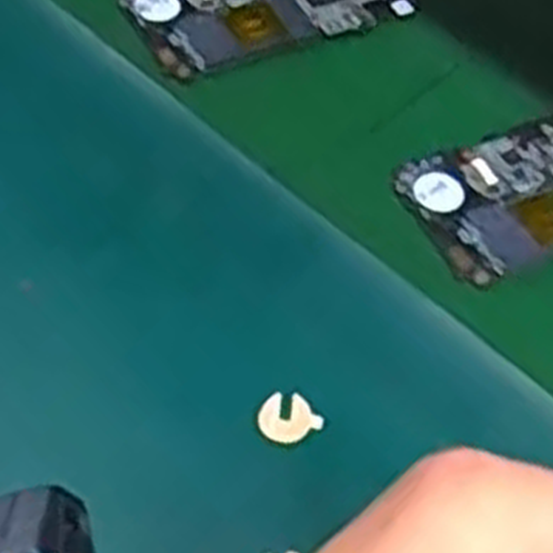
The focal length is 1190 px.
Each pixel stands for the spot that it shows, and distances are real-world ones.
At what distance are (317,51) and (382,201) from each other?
0.293 ft

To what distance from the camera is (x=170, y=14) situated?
53.5 centimetres

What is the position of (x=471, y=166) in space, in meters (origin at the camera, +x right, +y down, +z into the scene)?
(0.081, -0.046, 0.491)

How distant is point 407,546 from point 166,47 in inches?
12.62

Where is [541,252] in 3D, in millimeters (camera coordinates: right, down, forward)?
(103, -9, 463)

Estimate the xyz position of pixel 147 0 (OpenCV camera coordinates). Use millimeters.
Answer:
(-58, -124, 535)

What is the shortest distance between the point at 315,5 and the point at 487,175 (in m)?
0.120

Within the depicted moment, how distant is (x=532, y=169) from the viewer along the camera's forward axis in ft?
1.618

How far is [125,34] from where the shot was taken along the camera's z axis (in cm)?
60.9

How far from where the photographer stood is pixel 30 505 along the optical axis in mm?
309

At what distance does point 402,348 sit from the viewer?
0.420 m

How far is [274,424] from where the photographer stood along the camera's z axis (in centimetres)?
40.3

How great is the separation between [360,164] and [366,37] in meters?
0.077

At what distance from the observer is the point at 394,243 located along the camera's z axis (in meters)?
0.463

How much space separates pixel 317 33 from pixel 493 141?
0.316 ft

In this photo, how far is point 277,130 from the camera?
0.496 metres

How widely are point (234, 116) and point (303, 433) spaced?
0.512 ft

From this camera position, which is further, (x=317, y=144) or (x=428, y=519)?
(x=317, y=144)

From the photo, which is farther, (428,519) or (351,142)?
(351,142)

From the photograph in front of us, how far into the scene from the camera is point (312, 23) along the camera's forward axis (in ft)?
1.759
